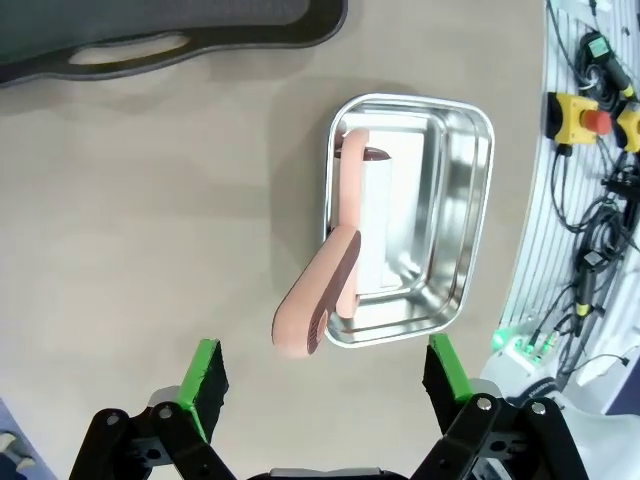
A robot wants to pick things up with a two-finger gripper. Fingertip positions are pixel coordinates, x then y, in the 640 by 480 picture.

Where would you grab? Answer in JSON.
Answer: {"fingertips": [[427, 137], [433, 68]]}

